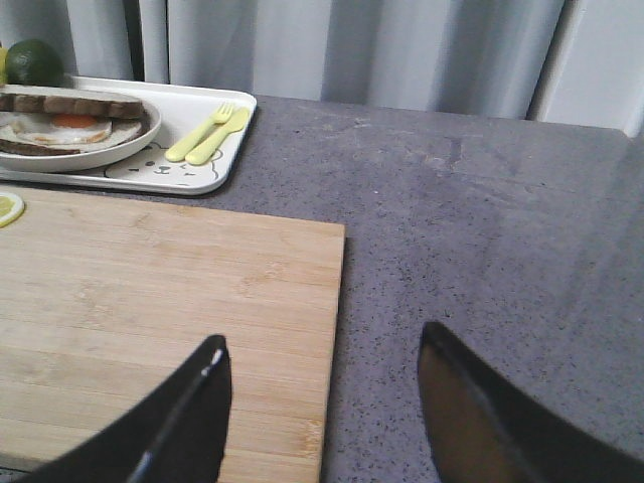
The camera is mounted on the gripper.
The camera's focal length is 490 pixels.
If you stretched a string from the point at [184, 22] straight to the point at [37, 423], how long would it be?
577 mm
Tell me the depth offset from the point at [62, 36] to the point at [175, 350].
-434 mm
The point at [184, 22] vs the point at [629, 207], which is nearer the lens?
the point at [629, 207]
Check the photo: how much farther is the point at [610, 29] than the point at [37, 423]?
360 mm
